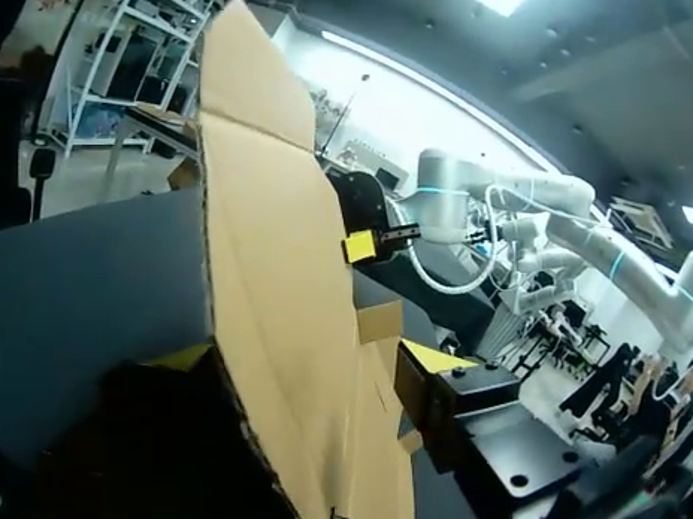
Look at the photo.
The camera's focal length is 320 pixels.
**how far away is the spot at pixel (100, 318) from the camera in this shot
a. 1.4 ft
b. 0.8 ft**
b

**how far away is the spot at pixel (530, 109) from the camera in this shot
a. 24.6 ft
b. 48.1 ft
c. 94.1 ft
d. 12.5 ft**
d

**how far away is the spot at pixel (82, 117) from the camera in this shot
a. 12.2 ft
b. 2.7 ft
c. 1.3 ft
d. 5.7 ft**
d

